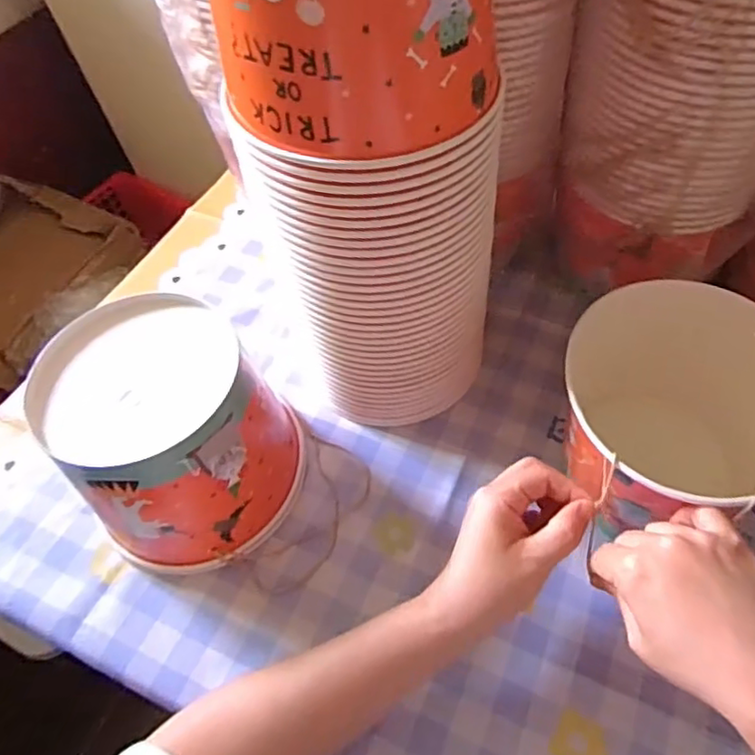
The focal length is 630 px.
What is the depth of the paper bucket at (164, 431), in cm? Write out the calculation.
Endpoints: (76, 318), (252, 551)
Actual size ≈ 20.8 cm
Apparent size = sqrt((252 - 76)^2 + (551 - 318)^2) = 292 px
Depth = focal length * actual size / apparent size = 630 * 20.8 / 292 = 44.9 cm
